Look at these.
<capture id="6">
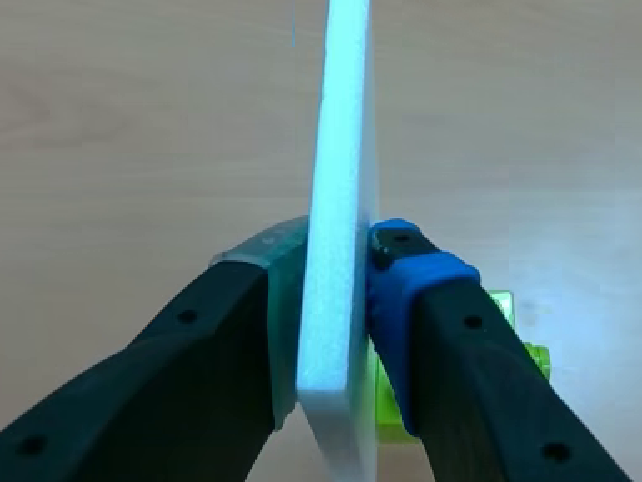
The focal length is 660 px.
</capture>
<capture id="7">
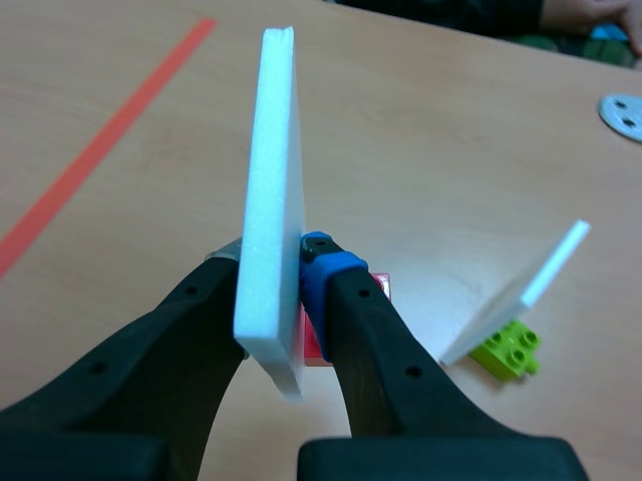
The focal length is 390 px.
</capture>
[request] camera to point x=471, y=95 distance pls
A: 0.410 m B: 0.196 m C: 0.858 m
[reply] A
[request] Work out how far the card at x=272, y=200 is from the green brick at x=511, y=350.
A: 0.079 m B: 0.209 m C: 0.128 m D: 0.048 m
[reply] B
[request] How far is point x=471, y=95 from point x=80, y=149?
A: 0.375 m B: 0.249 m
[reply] A
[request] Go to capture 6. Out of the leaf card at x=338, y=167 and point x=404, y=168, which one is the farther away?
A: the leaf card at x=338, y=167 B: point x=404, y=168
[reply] B
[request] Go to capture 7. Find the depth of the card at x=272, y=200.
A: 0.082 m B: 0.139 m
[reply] A
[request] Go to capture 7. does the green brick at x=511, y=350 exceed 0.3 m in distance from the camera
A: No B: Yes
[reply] A
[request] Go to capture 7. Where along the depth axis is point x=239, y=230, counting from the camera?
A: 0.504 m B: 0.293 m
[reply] B
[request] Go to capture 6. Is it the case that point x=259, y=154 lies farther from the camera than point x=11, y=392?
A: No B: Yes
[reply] B
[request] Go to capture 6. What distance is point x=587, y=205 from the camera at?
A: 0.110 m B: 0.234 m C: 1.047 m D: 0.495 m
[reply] B
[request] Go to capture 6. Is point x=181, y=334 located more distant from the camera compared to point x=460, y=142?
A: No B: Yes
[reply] A
